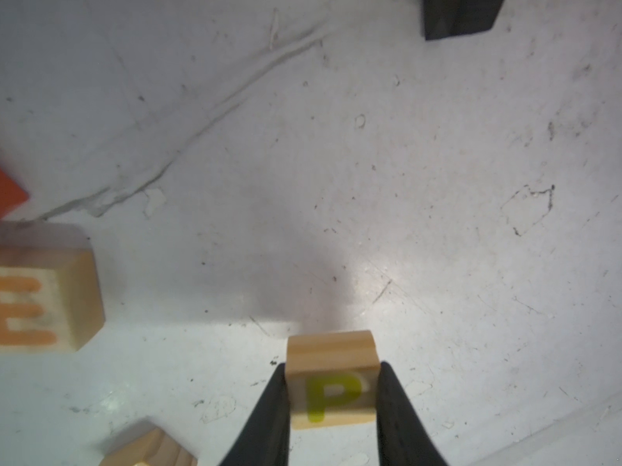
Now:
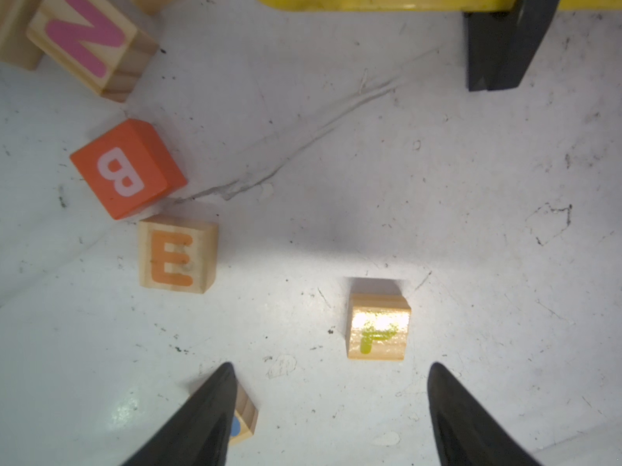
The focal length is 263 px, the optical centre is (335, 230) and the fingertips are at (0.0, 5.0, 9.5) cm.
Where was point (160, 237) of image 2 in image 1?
out of view
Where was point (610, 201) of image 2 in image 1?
[597, 177]
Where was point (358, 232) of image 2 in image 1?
[294, 242]
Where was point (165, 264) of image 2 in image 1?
[7, 320]
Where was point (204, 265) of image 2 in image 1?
[71, 313]
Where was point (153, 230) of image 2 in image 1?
out of view
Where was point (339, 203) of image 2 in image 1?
[262, 208]
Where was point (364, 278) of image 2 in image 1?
[308, 297]
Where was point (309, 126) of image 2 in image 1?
[201, 101]
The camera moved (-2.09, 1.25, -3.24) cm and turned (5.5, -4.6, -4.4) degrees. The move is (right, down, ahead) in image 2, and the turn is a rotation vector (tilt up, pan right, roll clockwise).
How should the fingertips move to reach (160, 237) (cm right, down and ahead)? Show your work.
In image 1: out of view, so can't triangulate
Depth ≈ 11.8 cm
Right of the camera = (x − centre x) × depth / focal length = (160 − 335) × 11.8 / 263 = -7.9 cm
Down from the camera = (y − centre y) × depth / focal length = (237 − 230) × 11.8 / 263 = 0.3 cm
Offset = (right, down, depth) − fingertips = (-7.9, 0.3, 11.8) − (0.0, 5.0, 9.5) = (-7.9, -4.7, 2.3) cm
Between the fingers? no
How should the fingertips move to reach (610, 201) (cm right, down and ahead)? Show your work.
In image 1: (597, 177)
Lens distortion: small
Corrected for the turn = (597, 177) rotated by (-5.5, 4.6, 4.4) degrees = (642, 222)
Disparity in x = 642 − 610 = 32 px
Pixels from centre = 642 − 335 = 307 px
Depth = (focal length × move right − pixels from centre × move ahead) / disparity = (263 × (-2.09) − 307 × (-3.24)) / 32 = (-549.67 − (-994.68)) / 32 = 445.01 / 32 = 13.9 cm
Right of the camera = (x − centre x) × depth / focal length = (610 − 335) × 13.9 / 263 = 14.5 cm
Down from the camera = (y − centre y) × depth / focal length = (201 − 230) × 13.9 / 263 = -1.5 cm
Offset = (right, down, depth) − fingertips = (14.5, -1.5, 13.9) − (0.0, 5.0, 9.5) = (14.5, -6.5, 4.4) cm
Between the fingers? no
